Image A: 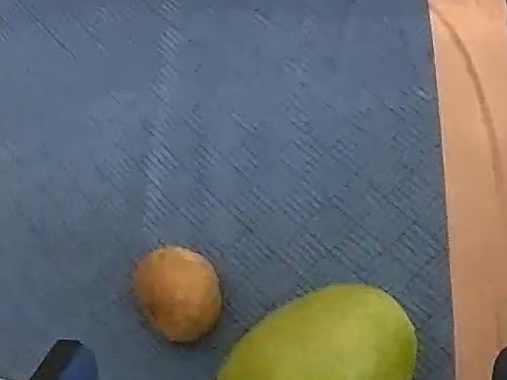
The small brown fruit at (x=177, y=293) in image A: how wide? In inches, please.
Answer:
about 0.9 inches
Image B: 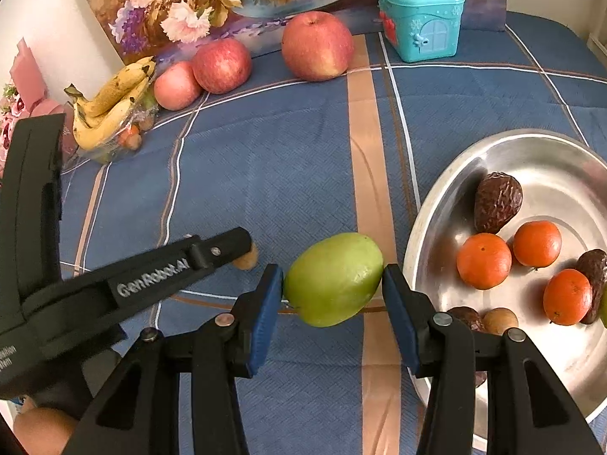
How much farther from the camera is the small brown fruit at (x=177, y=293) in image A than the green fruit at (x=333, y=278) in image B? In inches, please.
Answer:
1.7 inches
